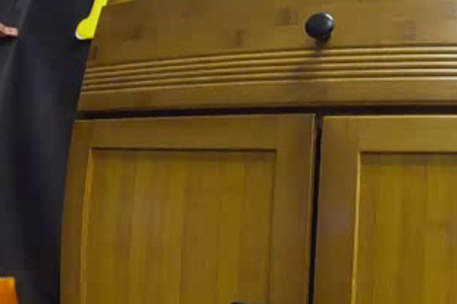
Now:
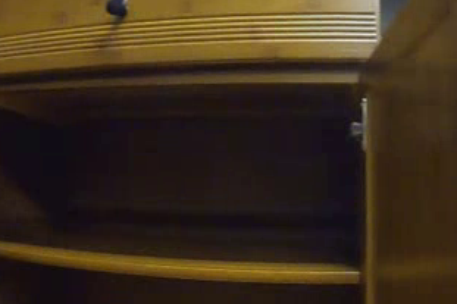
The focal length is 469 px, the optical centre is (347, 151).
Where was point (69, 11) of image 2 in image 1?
[251, 31]
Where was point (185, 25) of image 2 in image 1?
[414, 55]
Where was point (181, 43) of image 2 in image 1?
[411, 77]
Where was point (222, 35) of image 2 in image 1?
out of view
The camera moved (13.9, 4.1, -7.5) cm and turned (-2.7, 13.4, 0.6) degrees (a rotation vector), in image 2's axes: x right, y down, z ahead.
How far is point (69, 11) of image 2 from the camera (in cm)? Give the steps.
Match in image 1: (251, 31)
Lens distortion: too large to triangulate
Depth ≈ 46.7 cm
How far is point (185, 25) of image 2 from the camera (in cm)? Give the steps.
Match in image 1: (414, 55)
Lens distortion: too large to triangulate
Depth ≈ 46.9 cm
